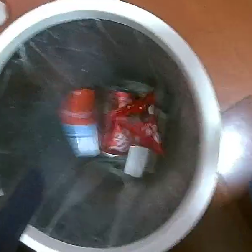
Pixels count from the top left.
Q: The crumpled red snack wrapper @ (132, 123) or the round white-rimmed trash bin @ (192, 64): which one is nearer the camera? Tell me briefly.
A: Looks like the round white-rimmed trash bin.
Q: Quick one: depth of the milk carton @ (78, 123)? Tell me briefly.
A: The camera is 36.9cm from the milk carton @ (78, 123).
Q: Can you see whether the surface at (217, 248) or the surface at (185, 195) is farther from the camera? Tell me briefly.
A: The farther one is the surface at (217, 248).
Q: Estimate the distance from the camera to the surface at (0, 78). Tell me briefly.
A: It's roughly 25.0cm from the lens.
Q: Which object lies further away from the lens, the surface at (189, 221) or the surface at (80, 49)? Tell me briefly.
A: the surface at (80, 49)
